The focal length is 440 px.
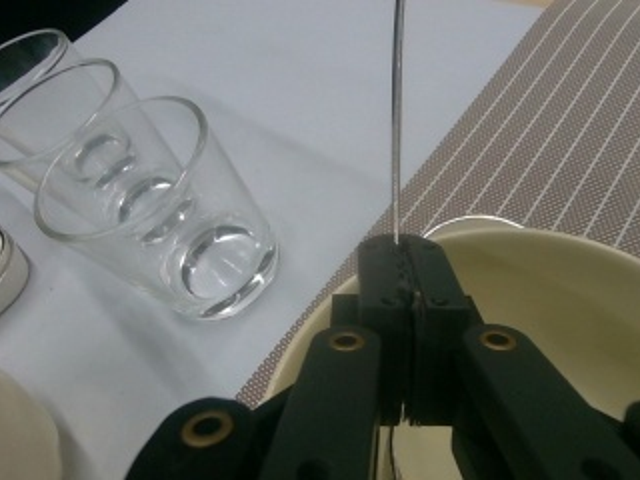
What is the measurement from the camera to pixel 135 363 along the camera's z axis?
0.23 m

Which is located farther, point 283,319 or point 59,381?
point 59,381

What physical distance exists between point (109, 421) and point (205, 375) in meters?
0.05

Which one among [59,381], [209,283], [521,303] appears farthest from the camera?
[59,381]

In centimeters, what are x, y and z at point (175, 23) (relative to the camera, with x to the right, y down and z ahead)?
(-13.8, -20.9, 42.8)

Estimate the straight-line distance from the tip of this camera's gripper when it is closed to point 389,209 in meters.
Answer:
0.12

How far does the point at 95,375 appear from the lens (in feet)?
0.75

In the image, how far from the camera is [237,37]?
378mm

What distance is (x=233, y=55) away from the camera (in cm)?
36.2

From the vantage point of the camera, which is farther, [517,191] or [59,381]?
[59,381]

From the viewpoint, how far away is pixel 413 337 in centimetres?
8.0

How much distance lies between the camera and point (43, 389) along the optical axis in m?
0.23

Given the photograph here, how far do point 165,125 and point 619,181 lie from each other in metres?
0.21

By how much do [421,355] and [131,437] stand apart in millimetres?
177

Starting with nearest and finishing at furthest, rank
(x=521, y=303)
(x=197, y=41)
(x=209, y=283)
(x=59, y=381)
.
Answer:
(x=521, y=303) < (x=209, y=283) < (x=59, y=381) < (x=197, y=41)

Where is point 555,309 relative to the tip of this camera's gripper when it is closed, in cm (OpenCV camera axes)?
(5.5, 1.5, 1.8)

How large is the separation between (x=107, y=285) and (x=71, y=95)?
10.9cm

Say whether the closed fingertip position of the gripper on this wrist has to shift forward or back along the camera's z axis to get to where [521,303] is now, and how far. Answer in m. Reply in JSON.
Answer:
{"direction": "forward", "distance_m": 0.023}

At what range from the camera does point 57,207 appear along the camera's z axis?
0.18 meters

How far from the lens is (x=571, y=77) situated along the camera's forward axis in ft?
0.77

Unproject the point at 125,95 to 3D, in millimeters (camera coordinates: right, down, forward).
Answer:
(-92, -69, 213)

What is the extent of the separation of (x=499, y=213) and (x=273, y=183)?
0.13 metres

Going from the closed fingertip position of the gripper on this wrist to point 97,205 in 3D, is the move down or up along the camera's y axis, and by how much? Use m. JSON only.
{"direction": "up", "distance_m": 0.022}

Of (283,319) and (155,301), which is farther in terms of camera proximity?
(155,301)

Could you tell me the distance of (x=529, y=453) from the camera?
0.158 feet

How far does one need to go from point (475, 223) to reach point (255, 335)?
118mm

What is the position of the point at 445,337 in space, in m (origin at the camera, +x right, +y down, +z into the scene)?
(0.022, 0.017, 0.075)
